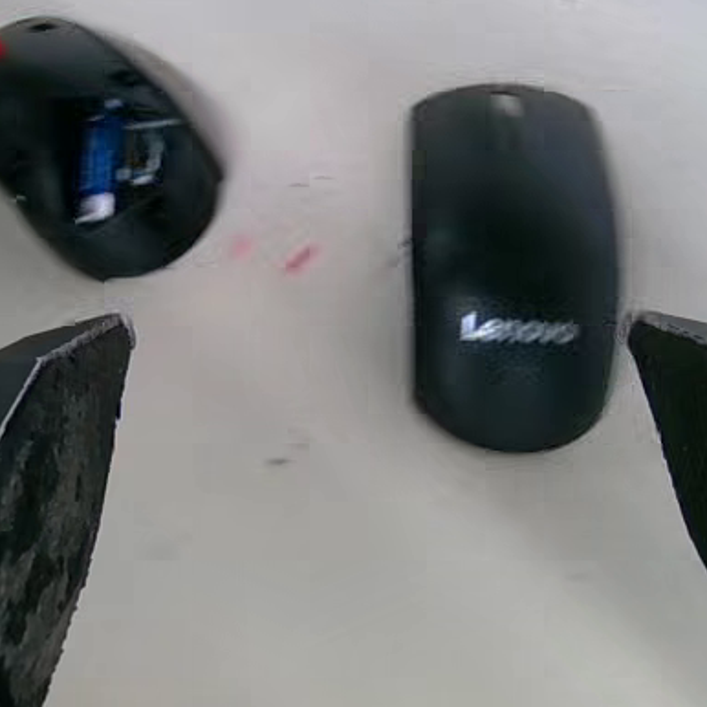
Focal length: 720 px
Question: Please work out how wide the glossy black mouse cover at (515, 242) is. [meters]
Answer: 0.054 meters.

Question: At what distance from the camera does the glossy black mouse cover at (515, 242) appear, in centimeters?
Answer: 18.5 centimeters.

